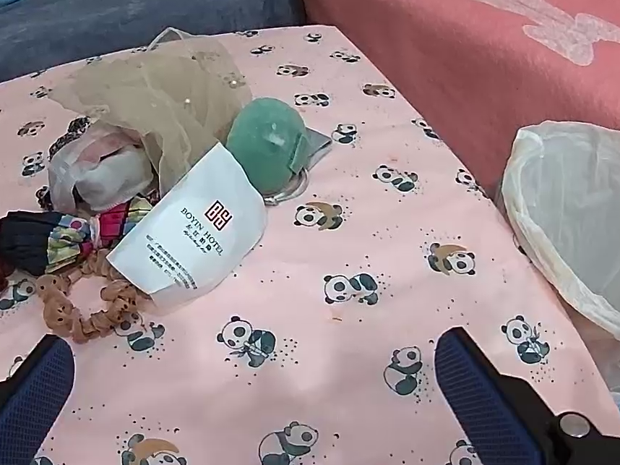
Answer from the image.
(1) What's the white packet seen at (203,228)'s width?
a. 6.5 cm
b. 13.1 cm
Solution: a.
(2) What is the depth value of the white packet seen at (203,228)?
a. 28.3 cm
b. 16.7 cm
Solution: a.
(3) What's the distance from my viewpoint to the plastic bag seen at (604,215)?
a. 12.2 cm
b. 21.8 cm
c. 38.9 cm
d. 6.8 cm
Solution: c.
